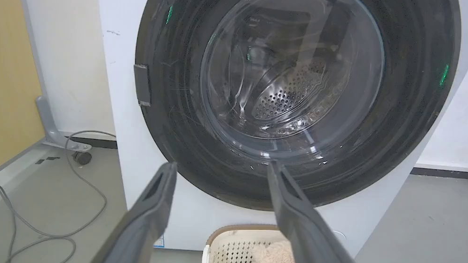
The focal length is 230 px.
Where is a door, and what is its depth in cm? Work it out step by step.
Position in the image: (171, 94)
Edges: (138, 101), (444, 101)
Apparent size = 444 - 138 = 306 px
Actual size ≈ 48.7 cm
Distance = focal length × actual size / apparent size = 230 × 48.7 / 306 = 36.6 cm
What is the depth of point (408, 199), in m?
0.95
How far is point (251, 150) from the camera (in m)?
0.48
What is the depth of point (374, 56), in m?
0.38
